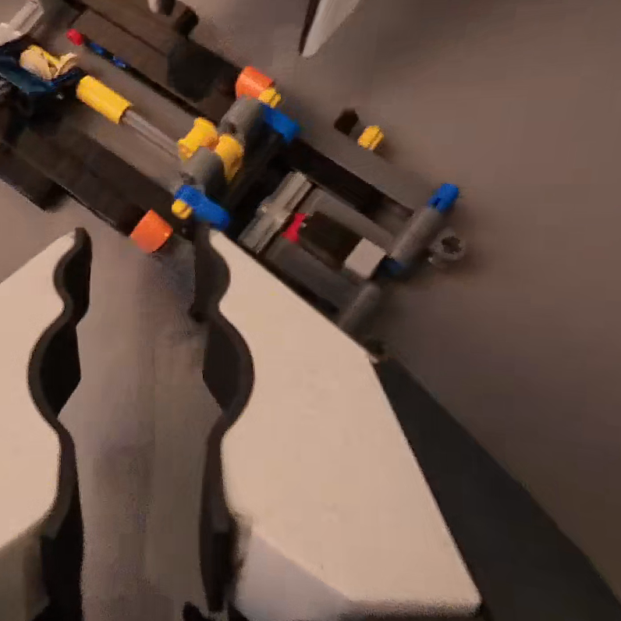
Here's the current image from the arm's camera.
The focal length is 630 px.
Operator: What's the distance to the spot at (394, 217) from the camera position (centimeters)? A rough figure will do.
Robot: Approximately 18 centimeters
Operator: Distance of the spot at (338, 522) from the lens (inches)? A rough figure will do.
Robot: Approximately 3 inches
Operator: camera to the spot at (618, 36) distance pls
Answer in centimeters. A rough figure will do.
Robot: Approximately 21 centimeters
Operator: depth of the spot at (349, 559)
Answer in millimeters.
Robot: Approximately 70 millimeters
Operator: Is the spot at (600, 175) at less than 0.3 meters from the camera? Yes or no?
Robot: Yes
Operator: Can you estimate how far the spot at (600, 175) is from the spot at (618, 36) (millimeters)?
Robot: Approximately 45 millimeters
